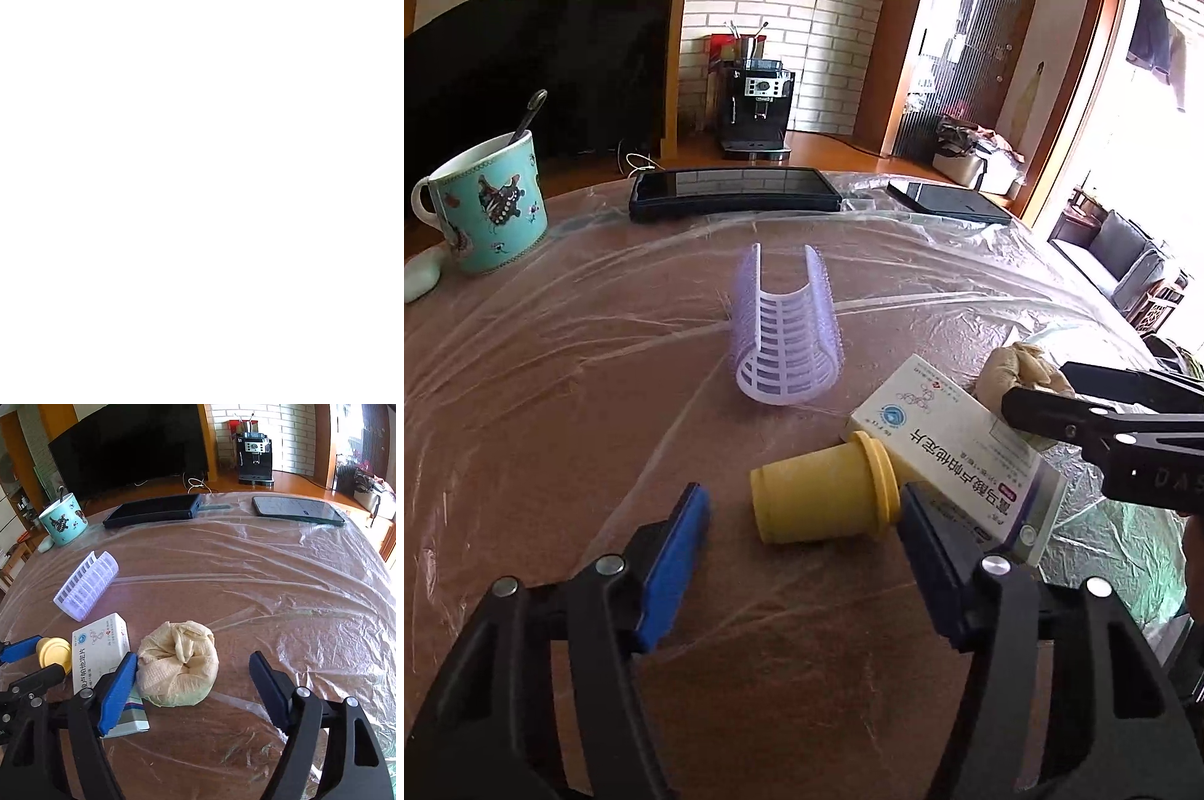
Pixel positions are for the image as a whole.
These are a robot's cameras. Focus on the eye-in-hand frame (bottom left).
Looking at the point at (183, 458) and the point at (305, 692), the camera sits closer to the point at (305, 692).
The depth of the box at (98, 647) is 13 centimeters.
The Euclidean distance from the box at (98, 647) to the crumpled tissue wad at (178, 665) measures 7 centimeters.
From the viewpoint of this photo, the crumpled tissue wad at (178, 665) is 10 centimeters away.
